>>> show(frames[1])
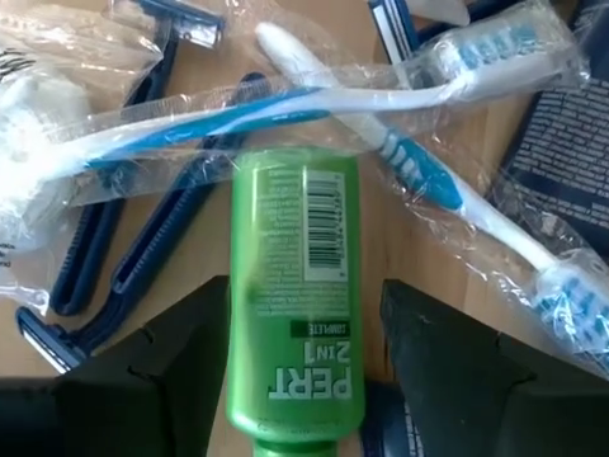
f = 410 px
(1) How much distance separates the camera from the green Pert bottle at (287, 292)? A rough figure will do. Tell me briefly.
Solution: About 11 cm.
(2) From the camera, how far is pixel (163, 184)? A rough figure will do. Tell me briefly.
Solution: Around 12 cm.
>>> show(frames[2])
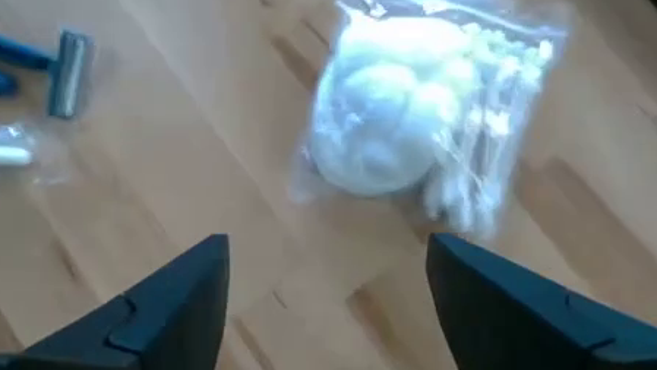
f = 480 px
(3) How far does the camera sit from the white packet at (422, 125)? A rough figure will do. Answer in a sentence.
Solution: It's 18 cm away.
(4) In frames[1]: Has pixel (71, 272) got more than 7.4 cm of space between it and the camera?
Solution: yes
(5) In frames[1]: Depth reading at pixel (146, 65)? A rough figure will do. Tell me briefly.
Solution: Estimated at 14 cm.
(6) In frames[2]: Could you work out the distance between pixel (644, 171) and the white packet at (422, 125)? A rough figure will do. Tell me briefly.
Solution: Somewhere around 10 cm.
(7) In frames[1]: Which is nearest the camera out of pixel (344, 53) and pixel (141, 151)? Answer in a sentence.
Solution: Pixel (141, 151) is in front.
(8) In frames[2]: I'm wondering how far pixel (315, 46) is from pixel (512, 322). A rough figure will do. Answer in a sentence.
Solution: My estimate is 16 cm.
